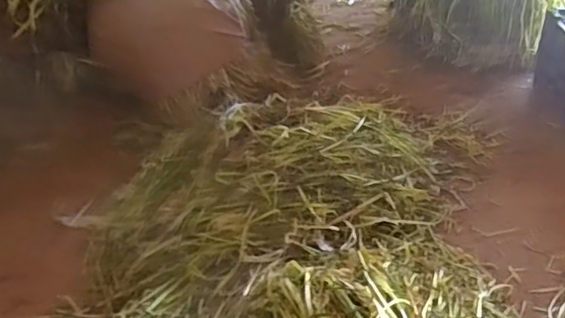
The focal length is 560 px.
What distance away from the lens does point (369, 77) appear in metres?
1.839

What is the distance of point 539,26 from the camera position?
1628 mm

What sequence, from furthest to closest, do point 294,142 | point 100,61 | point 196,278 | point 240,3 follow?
point 100,61 → point 240,3 → point 294,142 → point 196,278

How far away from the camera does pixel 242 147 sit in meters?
1.254

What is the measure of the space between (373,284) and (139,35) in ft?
3.630

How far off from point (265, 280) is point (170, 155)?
46.9cm

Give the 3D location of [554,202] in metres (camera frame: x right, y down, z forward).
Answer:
(0.631, 0.104, 1.207)

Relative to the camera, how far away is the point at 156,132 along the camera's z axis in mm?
1642

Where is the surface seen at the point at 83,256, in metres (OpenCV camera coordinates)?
(-0.409, 0.206, 1.305)

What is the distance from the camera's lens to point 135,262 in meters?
1.199

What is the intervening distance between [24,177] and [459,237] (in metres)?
1.073

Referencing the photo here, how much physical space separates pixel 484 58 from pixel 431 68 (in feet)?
0.591

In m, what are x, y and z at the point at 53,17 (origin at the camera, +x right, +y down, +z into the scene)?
(-0.606, -0.390, 1.677)

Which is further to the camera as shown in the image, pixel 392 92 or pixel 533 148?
pixel 392 92

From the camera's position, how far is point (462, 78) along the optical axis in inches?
69.61

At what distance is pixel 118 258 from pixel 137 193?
17.2 centimetres

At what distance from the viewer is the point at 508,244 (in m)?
1.134

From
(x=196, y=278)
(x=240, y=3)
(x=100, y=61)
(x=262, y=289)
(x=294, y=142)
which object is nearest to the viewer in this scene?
(x=262, y=289)

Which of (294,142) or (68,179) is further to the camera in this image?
(68,179)

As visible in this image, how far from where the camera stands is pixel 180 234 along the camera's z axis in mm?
1191

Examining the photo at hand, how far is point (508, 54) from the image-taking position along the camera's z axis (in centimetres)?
174.0

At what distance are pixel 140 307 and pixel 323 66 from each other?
3.584 ft

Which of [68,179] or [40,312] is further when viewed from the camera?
[68,179]
